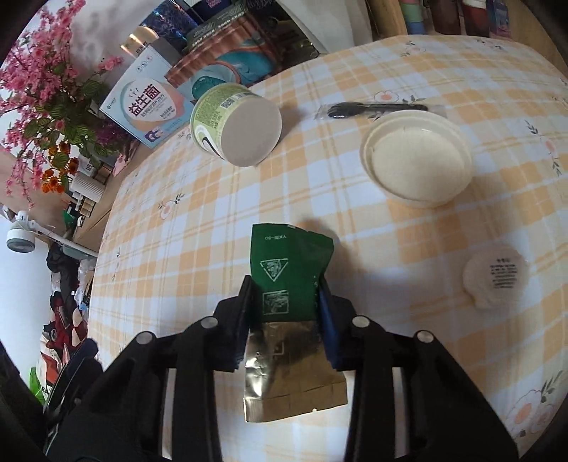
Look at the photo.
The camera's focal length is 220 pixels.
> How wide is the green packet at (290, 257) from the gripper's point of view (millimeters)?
Around 38 mm
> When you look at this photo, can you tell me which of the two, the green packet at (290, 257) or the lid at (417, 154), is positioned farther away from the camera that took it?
The lid
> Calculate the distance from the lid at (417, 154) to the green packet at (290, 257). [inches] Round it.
Around 5 in
